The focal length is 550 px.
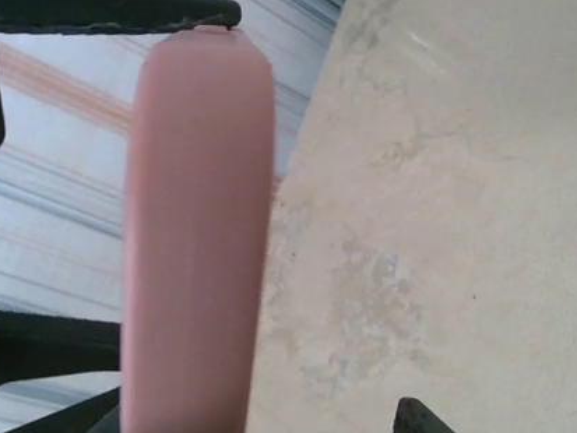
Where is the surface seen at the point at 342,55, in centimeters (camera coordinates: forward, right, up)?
(58.8, 5.7, 16.9)

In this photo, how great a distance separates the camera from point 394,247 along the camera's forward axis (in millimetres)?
397

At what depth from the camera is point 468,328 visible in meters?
0.32

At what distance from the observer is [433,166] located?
395mm

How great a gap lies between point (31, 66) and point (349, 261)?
1.202 feet

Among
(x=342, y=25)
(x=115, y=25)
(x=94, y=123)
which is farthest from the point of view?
(x=342, y=25)

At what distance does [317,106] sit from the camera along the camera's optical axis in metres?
0.59

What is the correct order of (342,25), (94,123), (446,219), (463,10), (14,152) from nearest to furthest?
(446,219) → (463,10) → (14,152) → (94,123) → (342,25)

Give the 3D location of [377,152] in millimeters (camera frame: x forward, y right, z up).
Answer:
(461, 74, 52)

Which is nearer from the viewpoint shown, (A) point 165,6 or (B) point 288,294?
(A) point 165,6

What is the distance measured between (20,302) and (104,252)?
0.10m

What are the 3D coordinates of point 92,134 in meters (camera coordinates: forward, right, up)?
(0.566, -0.203, 0.085)

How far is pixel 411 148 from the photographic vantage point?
42.7cm

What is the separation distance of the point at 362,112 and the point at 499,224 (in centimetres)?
21.5

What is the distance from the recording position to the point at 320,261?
1.554 feet

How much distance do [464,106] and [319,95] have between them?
0.763ft

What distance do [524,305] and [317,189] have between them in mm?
265

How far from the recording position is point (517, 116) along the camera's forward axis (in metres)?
0.35

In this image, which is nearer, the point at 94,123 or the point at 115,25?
the point at 115,25

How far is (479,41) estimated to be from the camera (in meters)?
0.41

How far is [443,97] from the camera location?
1.369 ft

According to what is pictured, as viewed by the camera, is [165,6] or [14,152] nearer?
[165,6]

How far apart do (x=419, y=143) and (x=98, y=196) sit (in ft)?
1.10
